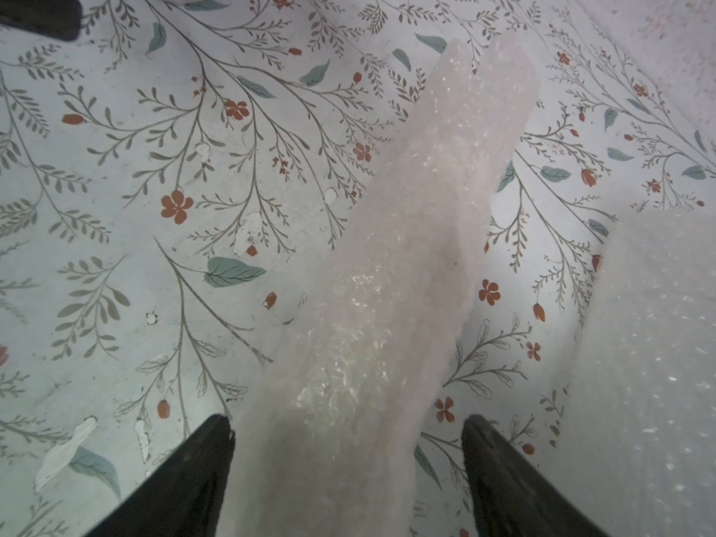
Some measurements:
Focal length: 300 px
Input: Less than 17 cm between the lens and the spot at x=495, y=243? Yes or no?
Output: no
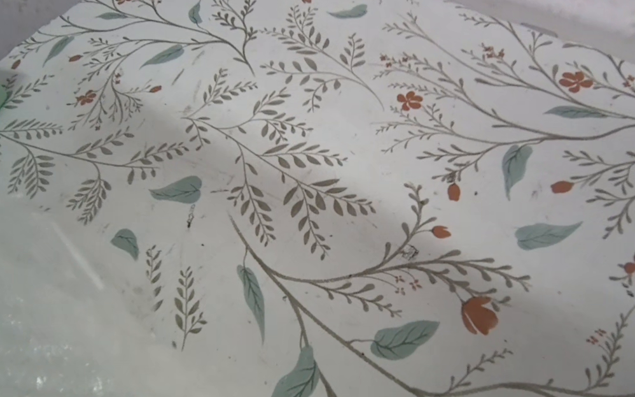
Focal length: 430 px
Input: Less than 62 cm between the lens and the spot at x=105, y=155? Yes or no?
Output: yes
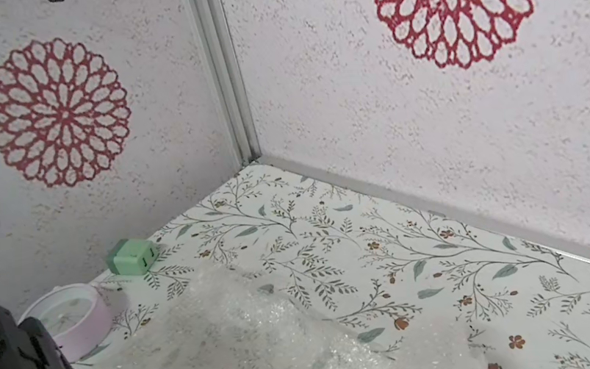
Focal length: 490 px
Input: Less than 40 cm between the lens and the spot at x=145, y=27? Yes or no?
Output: no
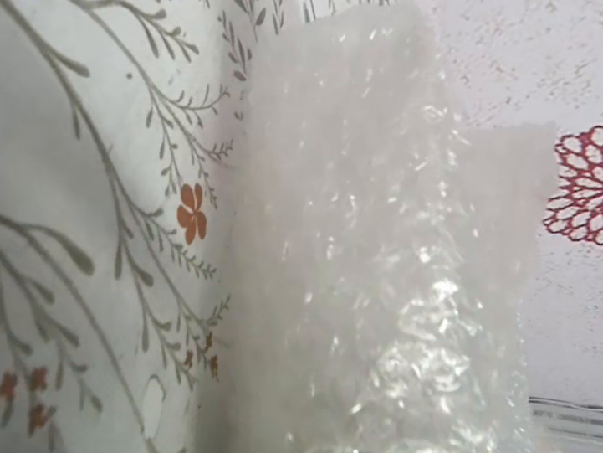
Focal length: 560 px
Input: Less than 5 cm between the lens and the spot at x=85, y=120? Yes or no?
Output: no
